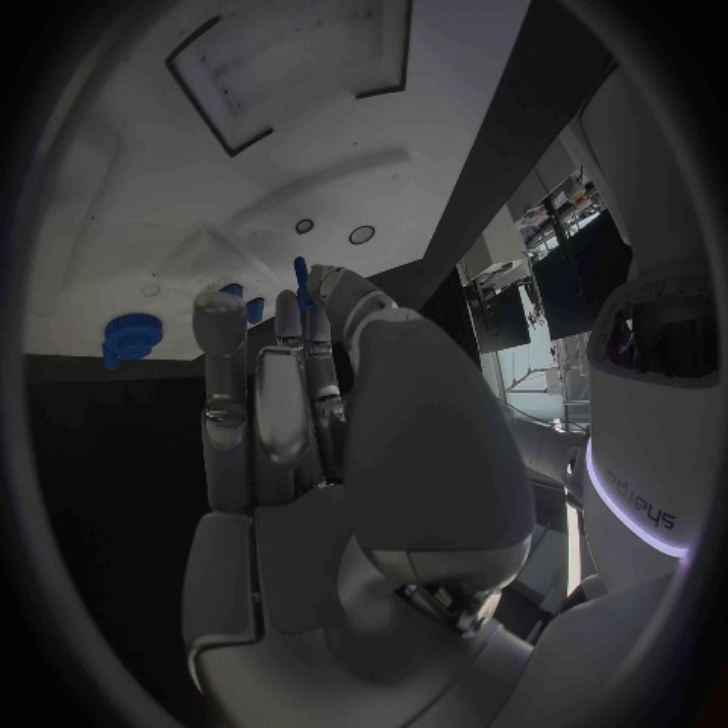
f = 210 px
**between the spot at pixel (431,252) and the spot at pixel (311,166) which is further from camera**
the spot at pixel (431,252)

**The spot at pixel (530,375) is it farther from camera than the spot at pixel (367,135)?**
yes

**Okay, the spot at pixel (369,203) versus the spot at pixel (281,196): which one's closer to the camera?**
the spot at pixel (281,196)

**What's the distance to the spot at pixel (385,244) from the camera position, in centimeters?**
approximately 19.2 cm

